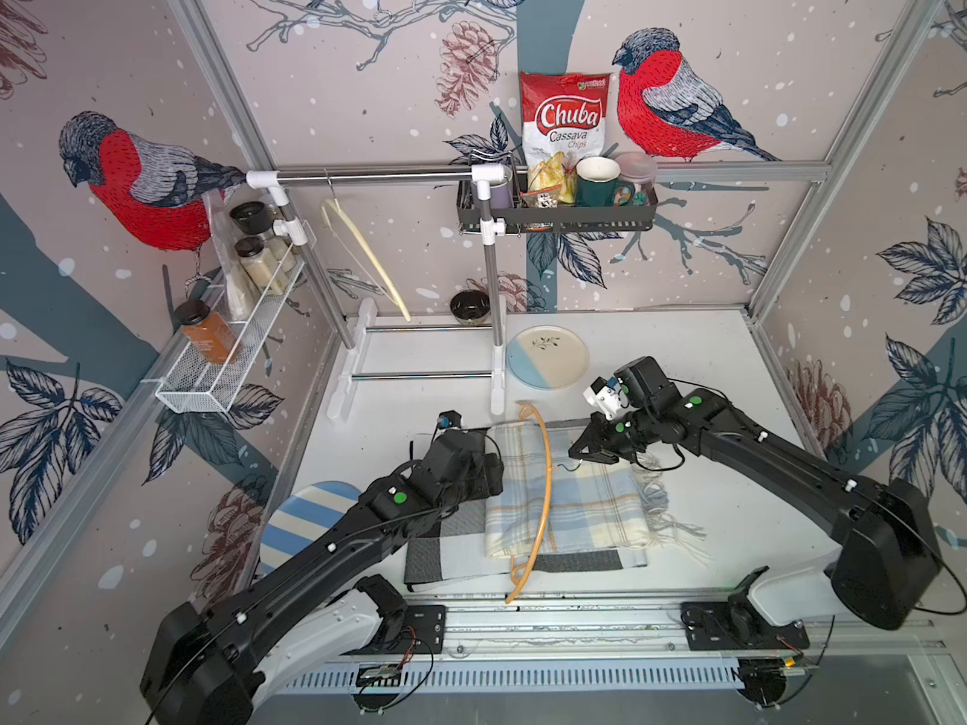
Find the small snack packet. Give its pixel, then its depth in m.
(541, 197), 0.859 m
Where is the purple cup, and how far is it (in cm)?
(502, 195), 83.3 cm
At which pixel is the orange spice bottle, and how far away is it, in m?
(211, 333), 0.680 m
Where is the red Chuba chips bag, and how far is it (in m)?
(564, 116), 0.798 m
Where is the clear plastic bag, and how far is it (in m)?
(243, 303), 0.724 m
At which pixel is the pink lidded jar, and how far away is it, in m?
(639, 169), 0.858 m
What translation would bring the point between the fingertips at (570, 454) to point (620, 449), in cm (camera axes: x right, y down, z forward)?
7.2, -2.7, -8.0
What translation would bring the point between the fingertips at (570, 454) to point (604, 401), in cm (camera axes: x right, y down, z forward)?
5.8, -9.5, -0.9
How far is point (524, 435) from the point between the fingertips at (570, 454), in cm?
17.0
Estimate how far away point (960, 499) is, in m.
0.696
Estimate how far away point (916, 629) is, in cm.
75.1
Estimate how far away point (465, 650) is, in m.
0.735
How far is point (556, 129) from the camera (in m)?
0.803
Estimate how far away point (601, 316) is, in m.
1.254
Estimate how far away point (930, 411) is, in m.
0.746
